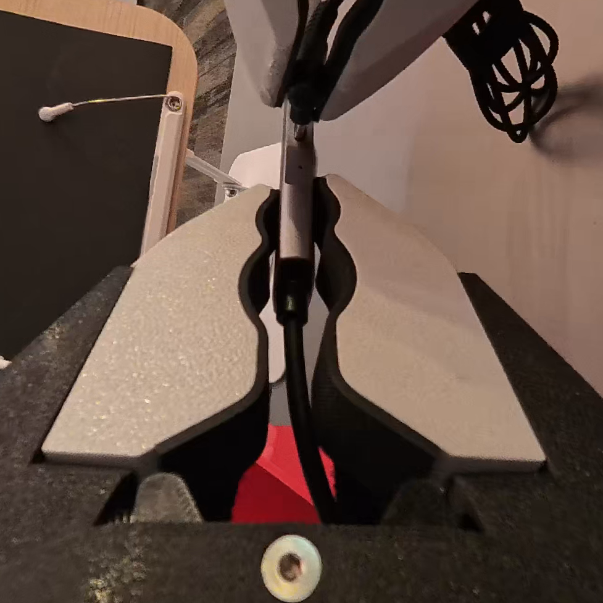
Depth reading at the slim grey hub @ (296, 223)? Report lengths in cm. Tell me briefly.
10.8 cm or so.

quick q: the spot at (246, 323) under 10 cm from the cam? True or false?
true

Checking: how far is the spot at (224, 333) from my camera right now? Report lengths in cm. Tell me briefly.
That's 8.3 cm.

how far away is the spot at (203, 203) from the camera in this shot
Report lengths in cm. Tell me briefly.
The depth is 239.6 cm.

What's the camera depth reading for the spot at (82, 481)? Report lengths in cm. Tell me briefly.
Maybe 6.5 cm.

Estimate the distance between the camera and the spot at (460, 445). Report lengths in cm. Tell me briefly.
The depth is 6.9 cm.

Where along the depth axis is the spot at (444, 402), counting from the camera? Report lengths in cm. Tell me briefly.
The depth is 7.4 cm.

